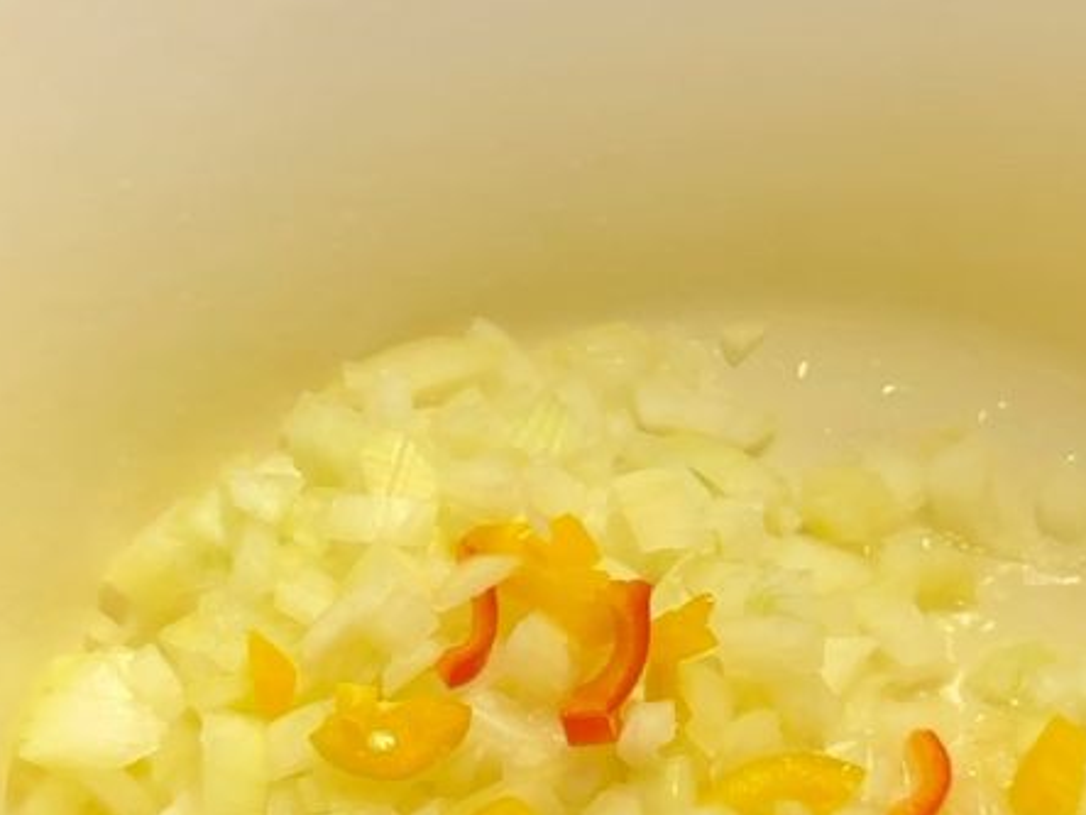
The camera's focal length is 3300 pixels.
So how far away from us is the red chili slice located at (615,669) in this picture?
Approximately 446 millimetres
